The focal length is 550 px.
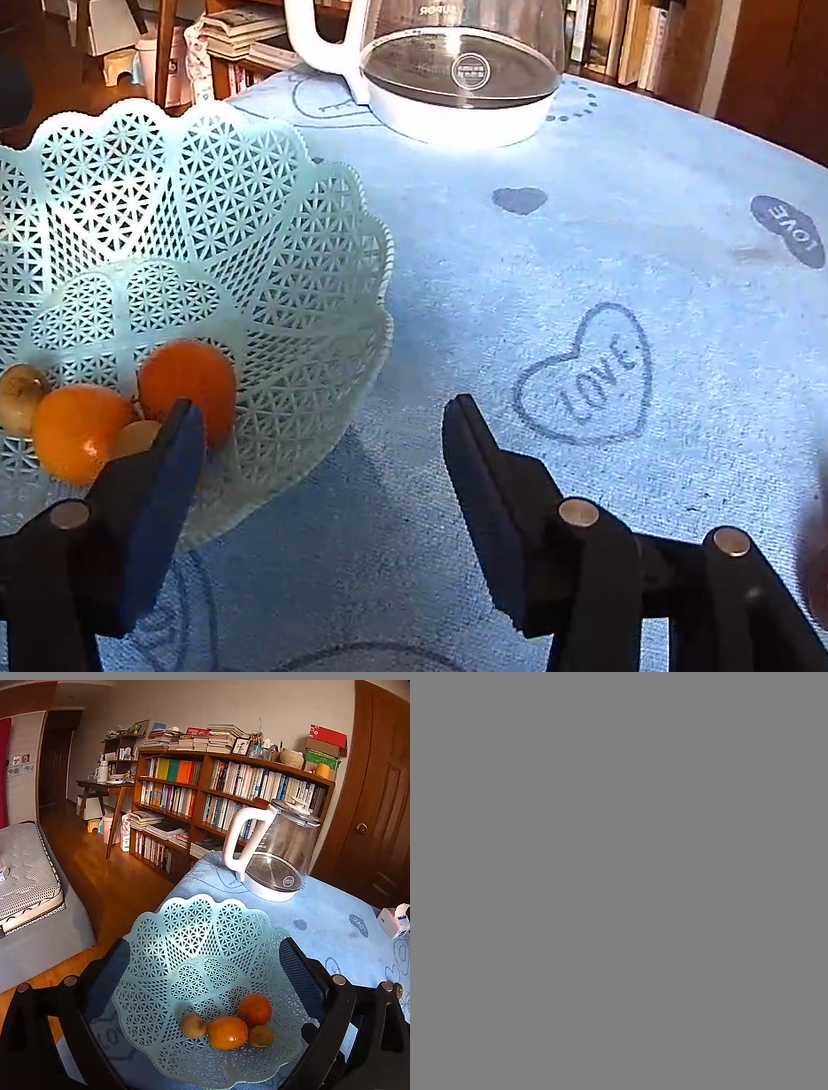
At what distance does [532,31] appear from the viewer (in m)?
0.30

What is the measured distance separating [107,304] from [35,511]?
107 millimetres

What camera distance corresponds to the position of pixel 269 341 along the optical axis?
21.6cm

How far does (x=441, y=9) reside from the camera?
292mm

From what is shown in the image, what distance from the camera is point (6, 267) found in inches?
7.89

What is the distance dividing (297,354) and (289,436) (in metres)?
0.05

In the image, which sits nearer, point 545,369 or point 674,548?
point 674,548

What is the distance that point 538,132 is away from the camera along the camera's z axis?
367 mm

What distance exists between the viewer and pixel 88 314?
21.0 centimetres

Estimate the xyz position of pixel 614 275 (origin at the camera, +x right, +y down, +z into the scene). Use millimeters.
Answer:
(104, -29, 267)

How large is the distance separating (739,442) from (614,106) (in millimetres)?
312

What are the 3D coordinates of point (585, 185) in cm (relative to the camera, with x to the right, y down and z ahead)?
(11.0, -9.1, 32.2)

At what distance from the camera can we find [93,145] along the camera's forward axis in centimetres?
22.1

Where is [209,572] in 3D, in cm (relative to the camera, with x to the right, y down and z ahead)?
(-6.2, 7.9, 15.5)

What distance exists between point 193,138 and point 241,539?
18.3 cm

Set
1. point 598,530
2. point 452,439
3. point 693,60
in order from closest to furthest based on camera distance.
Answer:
point 598,530, point 452,439, point 693,60

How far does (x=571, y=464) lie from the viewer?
197mm

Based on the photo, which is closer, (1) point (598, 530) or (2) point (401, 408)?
(1) point (598, 530)

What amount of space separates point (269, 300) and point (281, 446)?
0.09 m

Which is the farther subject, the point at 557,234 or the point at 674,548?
the point at 557,234

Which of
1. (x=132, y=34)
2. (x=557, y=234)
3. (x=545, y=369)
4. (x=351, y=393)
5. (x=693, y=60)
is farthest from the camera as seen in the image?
(x=132, y=34)

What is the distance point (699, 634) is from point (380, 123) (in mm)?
355

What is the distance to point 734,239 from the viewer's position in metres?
0.30
